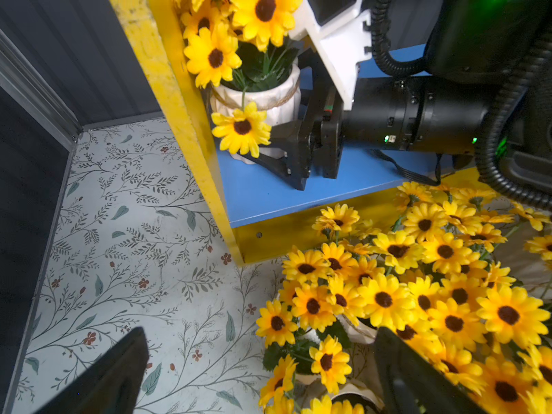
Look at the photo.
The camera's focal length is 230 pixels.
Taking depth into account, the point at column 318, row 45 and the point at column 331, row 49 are 0.01 m apart.
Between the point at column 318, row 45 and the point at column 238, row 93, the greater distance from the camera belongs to the point at column 238, row 93.
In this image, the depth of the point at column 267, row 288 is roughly 0.34 m.
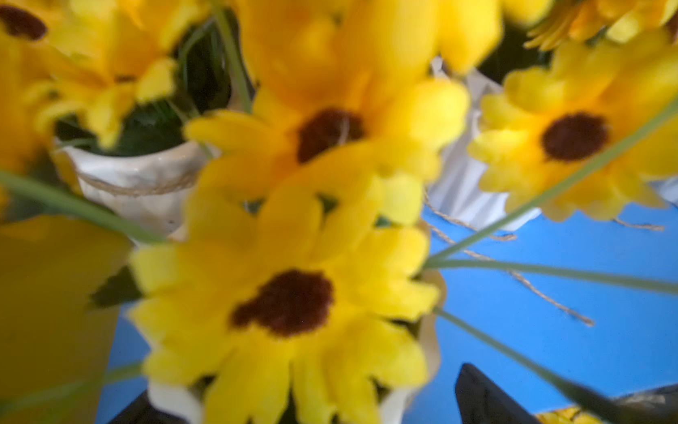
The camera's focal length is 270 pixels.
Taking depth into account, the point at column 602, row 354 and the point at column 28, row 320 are 0.26 m apart.
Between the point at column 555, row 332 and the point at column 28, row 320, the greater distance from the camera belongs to the point at column 555, row 332.
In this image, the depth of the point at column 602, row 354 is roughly 0.15 m.
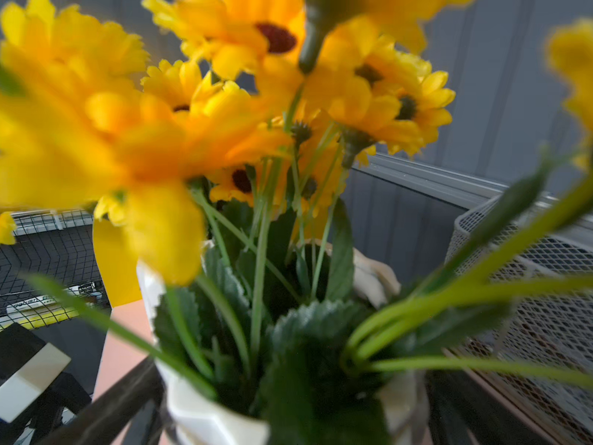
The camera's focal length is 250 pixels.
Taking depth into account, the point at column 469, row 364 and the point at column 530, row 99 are 0.31 m apart.
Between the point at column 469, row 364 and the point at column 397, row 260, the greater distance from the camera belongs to the point at column 397, row 260.
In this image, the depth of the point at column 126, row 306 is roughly 0.19 m.
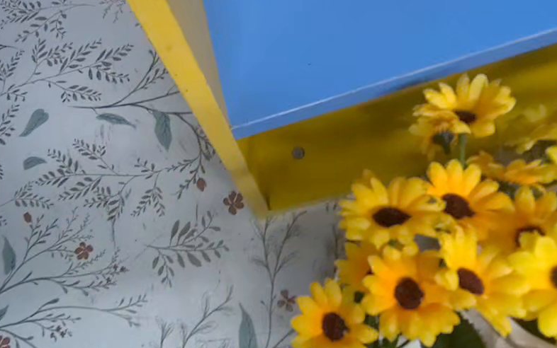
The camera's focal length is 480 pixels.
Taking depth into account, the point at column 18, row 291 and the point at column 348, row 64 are 0.31 m apart.
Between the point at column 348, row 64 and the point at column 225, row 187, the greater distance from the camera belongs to the point at column 225, row 187.
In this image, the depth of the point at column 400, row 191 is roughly 0.19 m.
